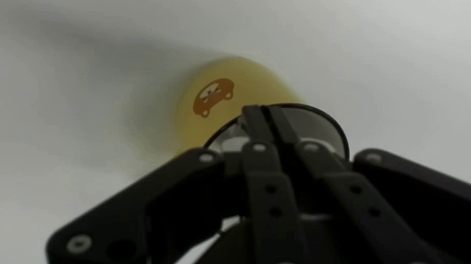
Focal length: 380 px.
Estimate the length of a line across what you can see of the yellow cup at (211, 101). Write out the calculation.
Actual span: about 7.4 cm
Opposite edges: (176, 117), (275, 74)
Span in the image = sqrt((275 - 176)^2 + (117 - 74)^2) = 108 px
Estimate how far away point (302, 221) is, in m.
0.090
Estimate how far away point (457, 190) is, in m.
0.104
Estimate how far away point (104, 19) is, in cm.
24.1
